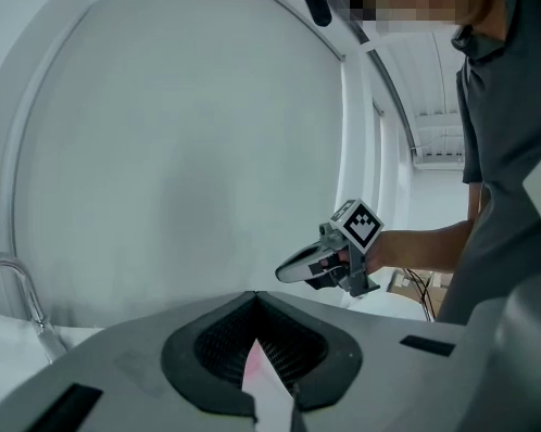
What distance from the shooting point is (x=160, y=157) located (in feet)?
1.426

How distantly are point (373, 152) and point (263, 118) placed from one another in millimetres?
928

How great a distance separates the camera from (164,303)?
49.1 cm

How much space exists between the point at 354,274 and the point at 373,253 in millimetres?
57

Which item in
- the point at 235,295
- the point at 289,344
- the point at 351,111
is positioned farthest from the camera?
the point at 351,111

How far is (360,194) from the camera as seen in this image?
1040mm

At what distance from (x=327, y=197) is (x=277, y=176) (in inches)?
18.14

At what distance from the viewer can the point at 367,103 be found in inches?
41.41

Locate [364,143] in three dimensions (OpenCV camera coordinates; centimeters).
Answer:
(65.9, -49.2, 101.9)

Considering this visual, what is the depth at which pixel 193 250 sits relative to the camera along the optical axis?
54.9 centimetres

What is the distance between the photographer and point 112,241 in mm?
366

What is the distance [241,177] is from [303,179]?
38.9cm

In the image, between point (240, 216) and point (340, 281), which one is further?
point (240, 216)

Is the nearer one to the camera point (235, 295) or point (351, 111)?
point (235, 295)

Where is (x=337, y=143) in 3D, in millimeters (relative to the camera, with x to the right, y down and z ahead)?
(483, -509, 1087)

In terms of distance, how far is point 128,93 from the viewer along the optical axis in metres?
0.327

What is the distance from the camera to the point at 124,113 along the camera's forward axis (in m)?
0.334

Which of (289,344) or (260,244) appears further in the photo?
(260,244)

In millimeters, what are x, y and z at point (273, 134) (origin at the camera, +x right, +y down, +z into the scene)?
(18, -381, 716)

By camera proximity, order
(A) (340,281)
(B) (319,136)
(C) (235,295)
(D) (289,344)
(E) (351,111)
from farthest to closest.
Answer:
(E) (351,111) > (B) (319,136) > (C) (235,295) > (A) (340,281) > (D) (289,344)

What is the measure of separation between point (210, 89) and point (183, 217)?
1.622 ft

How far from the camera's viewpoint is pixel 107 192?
34.2 cm

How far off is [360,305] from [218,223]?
1.367 metres
